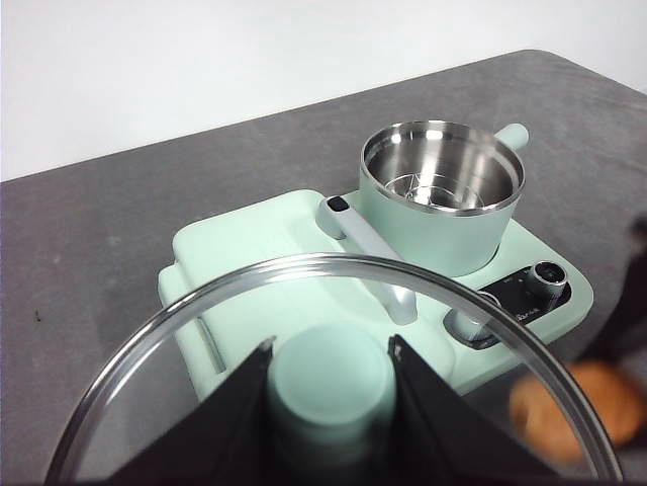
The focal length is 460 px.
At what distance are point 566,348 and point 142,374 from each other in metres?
0.414

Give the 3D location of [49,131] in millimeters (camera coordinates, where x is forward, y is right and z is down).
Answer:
(630, -385, -154)

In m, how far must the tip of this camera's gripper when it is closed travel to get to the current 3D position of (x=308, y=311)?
0.257

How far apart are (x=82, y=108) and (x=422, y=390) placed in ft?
2.255

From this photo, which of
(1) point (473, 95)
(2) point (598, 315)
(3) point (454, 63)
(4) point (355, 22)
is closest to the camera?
(2) point (598, 315)

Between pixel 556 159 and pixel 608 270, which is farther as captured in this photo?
pixel 556 159

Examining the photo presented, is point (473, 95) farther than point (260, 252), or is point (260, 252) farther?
point (473, 95)

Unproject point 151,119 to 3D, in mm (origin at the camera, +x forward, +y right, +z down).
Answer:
(696, -271, -186)

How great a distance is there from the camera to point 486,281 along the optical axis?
0.452m

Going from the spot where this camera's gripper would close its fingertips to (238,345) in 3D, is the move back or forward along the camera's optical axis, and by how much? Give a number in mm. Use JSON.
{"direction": "forward", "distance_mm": 231}

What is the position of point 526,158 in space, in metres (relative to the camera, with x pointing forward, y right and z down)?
(0.713, 0.302, -0.132)

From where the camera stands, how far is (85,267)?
53.0cm

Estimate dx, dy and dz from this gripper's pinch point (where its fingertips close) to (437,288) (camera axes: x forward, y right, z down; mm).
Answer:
(61, 41, -12)

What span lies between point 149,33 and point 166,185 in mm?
203

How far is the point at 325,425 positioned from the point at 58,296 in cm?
49.6

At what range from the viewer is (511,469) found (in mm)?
67

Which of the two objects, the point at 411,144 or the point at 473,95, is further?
the point at 473,95

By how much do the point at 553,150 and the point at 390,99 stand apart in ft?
0.962

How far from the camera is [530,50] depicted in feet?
3.379

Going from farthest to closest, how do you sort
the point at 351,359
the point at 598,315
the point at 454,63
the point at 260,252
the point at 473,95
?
1. the point at 454,63
2. the point at 473,95
3. the point at 598,315
4. the point at 260,252
5. the point at 351,359

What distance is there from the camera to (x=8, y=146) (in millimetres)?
615

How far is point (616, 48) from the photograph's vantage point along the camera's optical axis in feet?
4.017

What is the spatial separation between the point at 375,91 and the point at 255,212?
0.501 meters

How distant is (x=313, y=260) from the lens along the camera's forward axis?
0.192 metres

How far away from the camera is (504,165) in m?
0.473

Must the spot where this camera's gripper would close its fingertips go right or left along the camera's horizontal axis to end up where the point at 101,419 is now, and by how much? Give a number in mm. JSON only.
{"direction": "left", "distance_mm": 73}

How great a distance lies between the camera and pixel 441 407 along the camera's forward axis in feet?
0.277
